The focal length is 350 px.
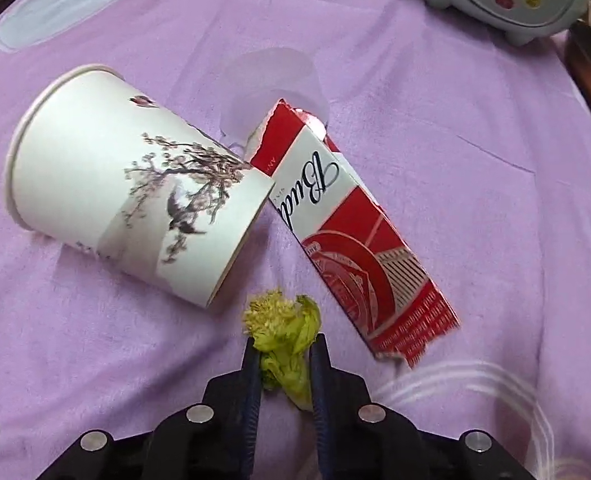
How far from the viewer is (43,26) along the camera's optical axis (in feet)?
0.682

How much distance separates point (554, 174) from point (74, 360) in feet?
0.973

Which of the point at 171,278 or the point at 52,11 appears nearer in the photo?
the point at 171,278

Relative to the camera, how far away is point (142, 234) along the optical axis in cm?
9.4

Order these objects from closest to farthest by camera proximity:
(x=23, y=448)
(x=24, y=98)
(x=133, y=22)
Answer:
1. (x=23, y=448)
2. (x=24, y=98)
3. (x=133, y=22)

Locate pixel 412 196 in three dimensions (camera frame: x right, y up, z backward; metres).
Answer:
(0.058, 0.022, -0.164)

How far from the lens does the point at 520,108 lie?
0.208m

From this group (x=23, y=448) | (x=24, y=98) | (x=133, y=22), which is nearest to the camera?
(x=23, y=448)

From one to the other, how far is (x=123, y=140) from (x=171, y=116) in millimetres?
21

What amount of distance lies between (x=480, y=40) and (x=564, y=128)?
0.346 feet

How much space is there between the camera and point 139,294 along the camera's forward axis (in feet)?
0.439

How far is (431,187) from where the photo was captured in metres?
0.168

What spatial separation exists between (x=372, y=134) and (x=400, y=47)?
99mm

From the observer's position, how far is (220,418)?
7.7 cm

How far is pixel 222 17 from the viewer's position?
0.704 feet

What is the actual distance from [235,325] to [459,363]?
0.100m

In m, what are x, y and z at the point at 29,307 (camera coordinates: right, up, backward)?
(-0.125, -0.030, -0.125)

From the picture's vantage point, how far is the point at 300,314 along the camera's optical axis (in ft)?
0.374

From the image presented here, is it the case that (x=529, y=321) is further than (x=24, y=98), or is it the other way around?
(x=24, y=98)

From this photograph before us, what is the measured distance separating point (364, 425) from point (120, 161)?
0.096 m

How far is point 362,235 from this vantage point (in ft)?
0.401

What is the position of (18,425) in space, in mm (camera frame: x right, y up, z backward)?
(-126, -83, -102)

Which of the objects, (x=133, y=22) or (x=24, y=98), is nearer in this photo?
(x=24, y=98)
